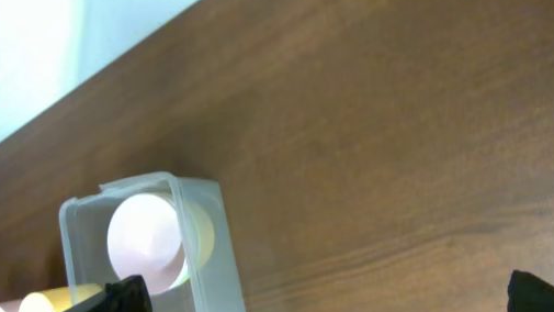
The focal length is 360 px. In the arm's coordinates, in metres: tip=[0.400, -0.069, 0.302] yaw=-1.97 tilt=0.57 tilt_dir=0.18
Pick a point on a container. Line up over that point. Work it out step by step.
Container: at (212, 300)
Where the gripper would land: (416, 208)
Gap right in the picture ≈ -0.229 m
Gap up in the picture ≈ -0.113 m
Picture right, in the arm's axes = (cos(yaw), sin(yaw)) = (cos(-1.97), sin(-1.97)) = (-0.389, -0.921)
Picture up, in the arm's axes = (-sin(yaw), cos(yaw)) = (0.921, -0.389)
Move = gap right × picture right + gap up × picture up = -0.229 × (-0.389, -0.921) + (-0.113) × (0.921, -0.389) = (-0.015, 0.255) m
New position = tip + move = (0.400, -0.069) + (-0.015, 0.255) = (0.385, 0.186) m
Length of the move = √((-0.015)² + 0.255²) = 0.255 m
Lined up before the move (within 0.02 m)? 0.255 ≥ 0.02, so no
